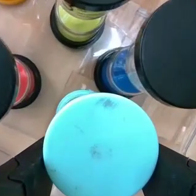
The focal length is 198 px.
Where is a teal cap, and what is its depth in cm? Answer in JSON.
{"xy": [101, 148], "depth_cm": 7.6}
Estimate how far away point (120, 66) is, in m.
0.125
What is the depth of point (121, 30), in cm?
17.7
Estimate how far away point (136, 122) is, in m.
0.076
